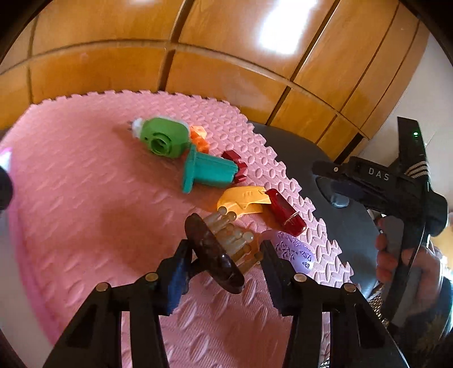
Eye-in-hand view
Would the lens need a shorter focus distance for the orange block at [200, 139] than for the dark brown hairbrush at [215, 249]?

no

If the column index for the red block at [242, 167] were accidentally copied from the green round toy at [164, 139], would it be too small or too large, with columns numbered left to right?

too small

